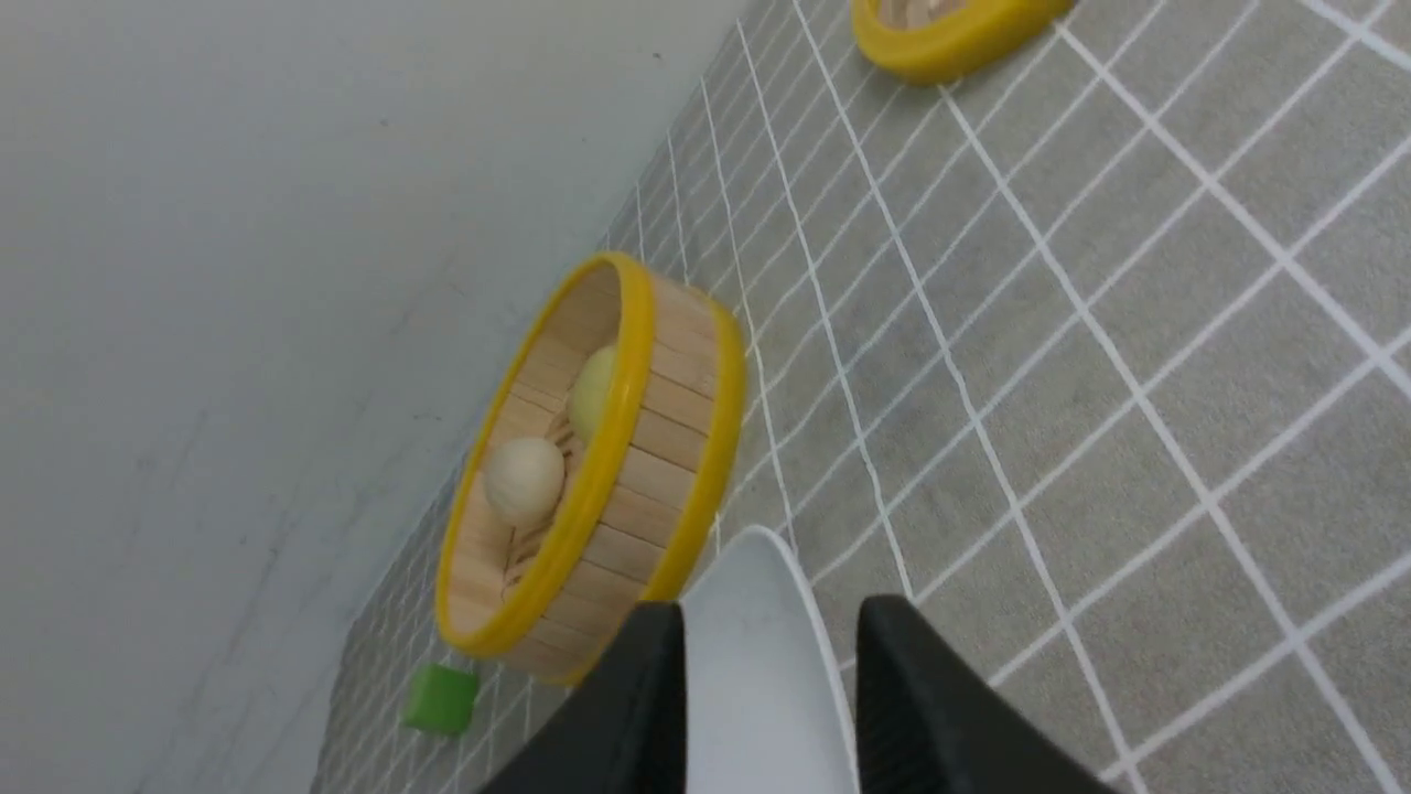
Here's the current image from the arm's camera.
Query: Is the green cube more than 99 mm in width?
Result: Nope.
